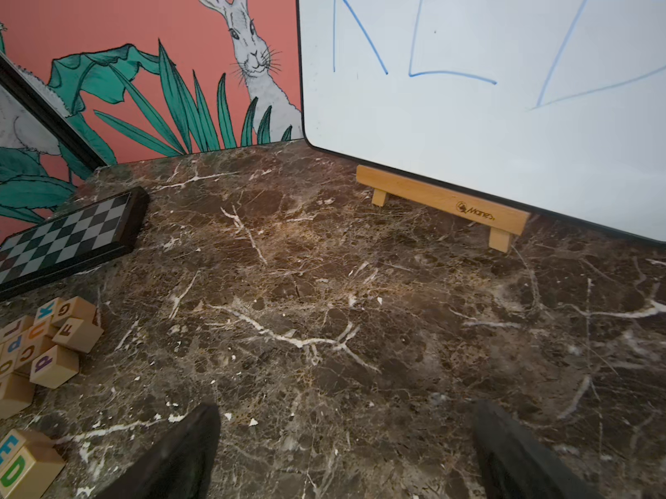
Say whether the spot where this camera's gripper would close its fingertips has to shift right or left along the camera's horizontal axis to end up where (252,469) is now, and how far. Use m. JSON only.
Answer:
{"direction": "left", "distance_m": 0.072}

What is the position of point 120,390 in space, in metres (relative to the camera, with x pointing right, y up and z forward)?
(-0.241, -0.150, 0.322)

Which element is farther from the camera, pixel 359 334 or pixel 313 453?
pixel 359 334

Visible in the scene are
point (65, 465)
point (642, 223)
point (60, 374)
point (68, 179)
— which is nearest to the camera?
point (642, 223)

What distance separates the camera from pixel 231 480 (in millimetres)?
237

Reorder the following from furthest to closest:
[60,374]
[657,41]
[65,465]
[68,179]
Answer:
[68,179] > [60,374] > [65,465] > [657,41]

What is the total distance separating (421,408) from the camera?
9.08 inches

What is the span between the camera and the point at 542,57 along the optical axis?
21.7 cm

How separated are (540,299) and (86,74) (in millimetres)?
855

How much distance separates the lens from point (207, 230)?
463 mm

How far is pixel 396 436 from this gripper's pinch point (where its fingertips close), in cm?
16.5

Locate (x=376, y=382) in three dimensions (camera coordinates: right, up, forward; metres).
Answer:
(0.040, -0.114, 0.253)

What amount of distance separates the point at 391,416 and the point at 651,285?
0.256m

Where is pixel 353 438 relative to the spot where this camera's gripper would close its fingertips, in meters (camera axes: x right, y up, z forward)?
(0.014, -0.095, 0.137)

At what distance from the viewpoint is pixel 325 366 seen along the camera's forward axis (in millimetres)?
274

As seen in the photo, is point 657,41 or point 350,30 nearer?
point 657,41

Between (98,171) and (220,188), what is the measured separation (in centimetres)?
45.1

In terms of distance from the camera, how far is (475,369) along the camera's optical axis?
23.7 centimetres

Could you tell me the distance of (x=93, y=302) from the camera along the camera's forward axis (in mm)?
430

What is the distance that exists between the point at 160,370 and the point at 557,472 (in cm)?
37.2

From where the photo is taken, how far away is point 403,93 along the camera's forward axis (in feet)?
0.995

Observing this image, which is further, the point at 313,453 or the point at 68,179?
the point at 68,179

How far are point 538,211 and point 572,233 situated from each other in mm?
72

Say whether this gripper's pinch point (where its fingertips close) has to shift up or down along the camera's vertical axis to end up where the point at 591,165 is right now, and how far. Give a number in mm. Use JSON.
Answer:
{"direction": "up", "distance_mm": 116}

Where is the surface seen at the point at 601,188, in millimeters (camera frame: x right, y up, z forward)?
(217, 46, 220)

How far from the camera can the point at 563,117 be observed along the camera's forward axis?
0.221 metres

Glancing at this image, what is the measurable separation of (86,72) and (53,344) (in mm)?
516
